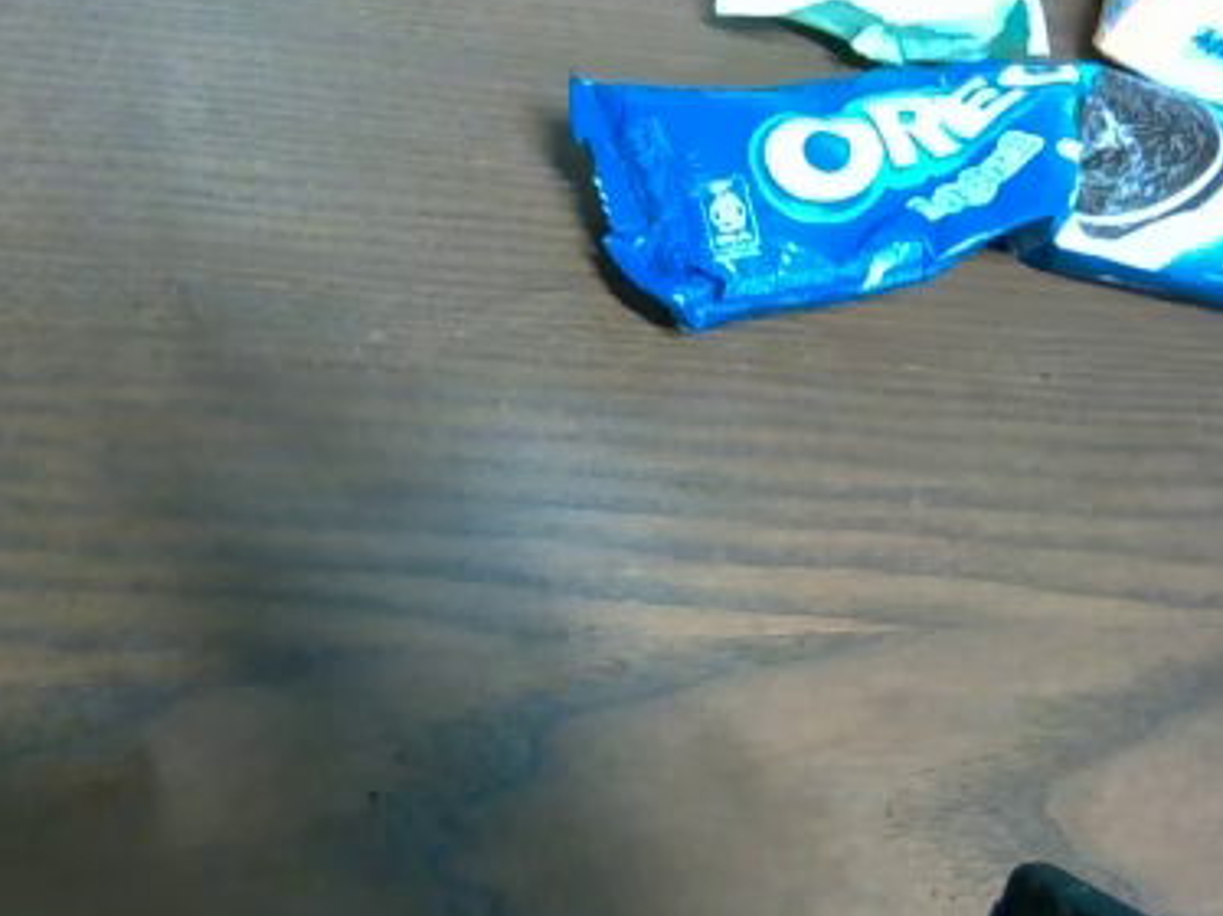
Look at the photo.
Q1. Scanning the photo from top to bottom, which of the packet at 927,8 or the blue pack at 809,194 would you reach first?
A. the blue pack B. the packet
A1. B

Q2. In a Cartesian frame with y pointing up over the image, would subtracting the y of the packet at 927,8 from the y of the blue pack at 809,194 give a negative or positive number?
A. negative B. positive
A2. A

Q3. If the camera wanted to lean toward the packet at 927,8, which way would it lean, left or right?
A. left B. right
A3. B

